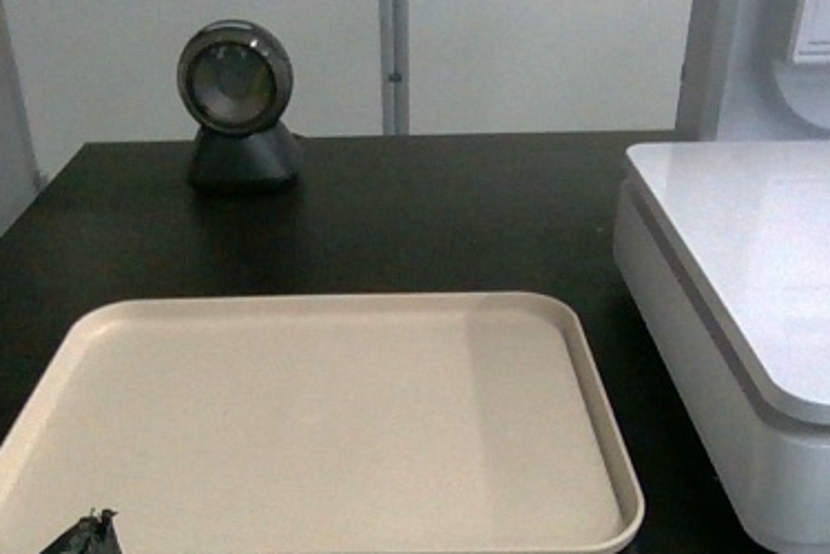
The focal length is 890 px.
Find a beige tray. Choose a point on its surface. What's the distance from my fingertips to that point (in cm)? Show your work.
Where the fingertips would meet: pixel (472, 525), depth ≈ 10.0 cm
Beige tray: pixel (253, 431), depth ≈ 46.4 cm
Ahead = object depth - fingertip depth = 46.4 - 10.0 = 36.4 cm
Right of the fingertips ≈ -8.2 cm
Down from the fingertips ≈ 3.3 cm
Distance = sqrt(ahead^2 + right^2 + down^2) = sqrt(36.4^2 + (-8.2)^2 + 3.3^2) = 37.5 cm
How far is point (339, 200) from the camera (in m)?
0.728
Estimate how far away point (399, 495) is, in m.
0.416
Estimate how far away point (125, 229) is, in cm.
69.3
